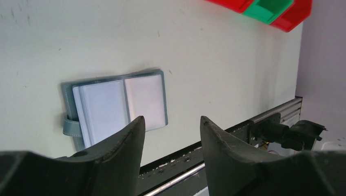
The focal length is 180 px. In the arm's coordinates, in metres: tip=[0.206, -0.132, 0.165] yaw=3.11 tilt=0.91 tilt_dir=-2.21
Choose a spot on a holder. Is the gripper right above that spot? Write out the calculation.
Holder: at (143, 102)
Where the gripper would land: (116, 97)
Error right in the image ≈ 0.045 m
Error up in the image ≈ -0.014 m
Image right, in the arm's axes = (cos(yaw), sin(yaw)) = (cos(3.11), sin(3.11)) = (-1.000, 0.032)
Image up, in the arm's axes = (-sin(yaw), cos(yaw)) = (-0.032, -1.000)
Move = error right * image right + error up * image up = 0.045 * (-1.000, 0.032) + (-0.014) * (-0.032, -1.000) = (-0.045, 0.015) m
Goal = tip + move = (0.206, -0.132) + (-0.045, 0.015) = (0.161, -0.117) m
Length of the move = sqrt((-0.045)^2 + 0.015^2) = 0.047 m
Lined up (within 0.02 m)? 0.047 >= 0.02, so no
